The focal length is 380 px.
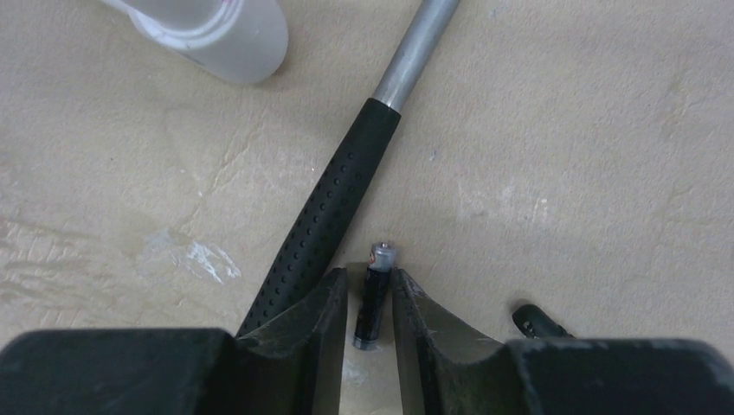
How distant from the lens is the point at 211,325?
0.163 meters

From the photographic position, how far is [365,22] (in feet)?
0.471

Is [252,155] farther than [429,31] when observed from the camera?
Yes

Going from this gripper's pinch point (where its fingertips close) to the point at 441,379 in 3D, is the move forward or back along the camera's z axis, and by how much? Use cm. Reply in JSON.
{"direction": "back", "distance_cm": 9.4}

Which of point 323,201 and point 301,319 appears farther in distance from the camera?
point 323,201

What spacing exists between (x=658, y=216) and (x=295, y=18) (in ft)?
0.521

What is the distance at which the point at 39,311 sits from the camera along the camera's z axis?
170mm

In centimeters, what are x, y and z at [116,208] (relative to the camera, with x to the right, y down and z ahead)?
(-11.2, -0.2, 16.1)

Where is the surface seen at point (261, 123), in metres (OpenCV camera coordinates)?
(-0.045, -0.036, 0.151)

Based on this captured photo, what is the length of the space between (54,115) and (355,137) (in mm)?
134

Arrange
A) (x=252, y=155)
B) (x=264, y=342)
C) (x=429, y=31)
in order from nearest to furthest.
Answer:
(x=264, y=342) < (x=429, y=31) < (x=252, y=155)

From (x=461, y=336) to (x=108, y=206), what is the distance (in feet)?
0.524

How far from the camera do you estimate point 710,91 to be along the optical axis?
0.135 m

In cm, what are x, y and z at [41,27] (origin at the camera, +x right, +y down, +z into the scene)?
(-13.9, -7.8, 15.6)

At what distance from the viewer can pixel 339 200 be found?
5.38 inches

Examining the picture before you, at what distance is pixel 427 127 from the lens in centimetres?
14.6

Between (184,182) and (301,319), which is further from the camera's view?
(184,182)

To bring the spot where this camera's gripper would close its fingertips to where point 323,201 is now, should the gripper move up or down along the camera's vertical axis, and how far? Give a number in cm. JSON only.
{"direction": "up", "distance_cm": 3.0}

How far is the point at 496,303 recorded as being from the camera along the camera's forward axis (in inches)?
5.93

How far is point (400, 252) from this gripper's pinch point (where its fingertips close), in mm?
17

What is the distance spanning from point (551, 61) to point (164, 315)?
0.624 ft

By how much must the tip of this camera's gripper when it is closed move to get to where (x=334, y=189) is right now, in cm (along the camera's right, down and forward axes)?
(-1.2, -3.4, -1.2)

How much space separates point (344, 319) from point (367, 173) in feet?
0.182

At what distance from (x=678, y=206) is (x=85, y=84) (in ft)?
0.797

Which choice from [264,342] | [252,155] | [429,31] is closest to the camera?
[264,342]

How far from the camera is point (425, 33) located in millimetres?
131

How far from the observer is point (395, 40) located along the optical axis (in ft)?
0.469
